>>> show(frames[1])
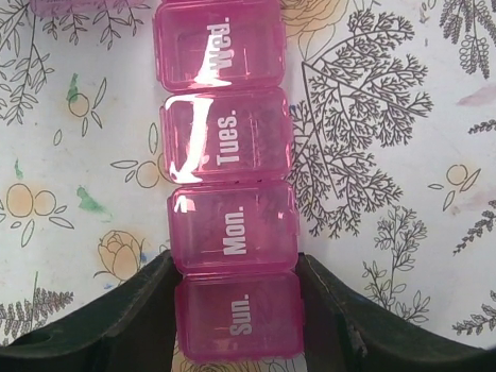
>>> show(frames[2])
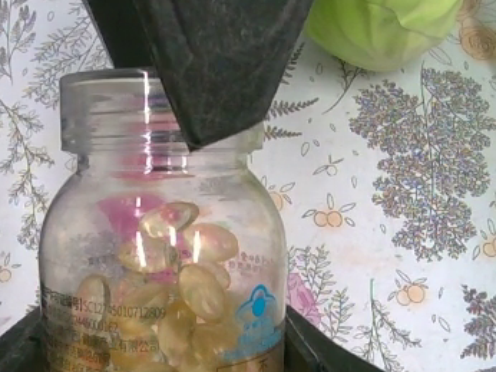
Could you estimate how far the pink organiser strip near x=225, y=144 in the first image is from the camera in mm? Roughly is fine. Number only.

128

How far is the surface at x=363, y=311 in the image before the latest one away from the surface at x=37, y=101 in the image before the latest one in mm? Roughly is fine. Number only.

136

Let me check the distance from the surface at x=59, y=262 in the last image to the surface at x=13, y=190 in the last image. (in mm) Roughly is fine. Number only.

251

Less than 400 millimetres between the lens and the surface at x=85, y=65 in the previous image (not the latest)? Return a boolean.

true

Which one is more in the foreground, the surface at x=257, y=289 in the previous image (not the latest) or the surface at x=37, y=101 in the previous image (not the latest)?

surface at x=257, y=289 in the previous image (not the latest)

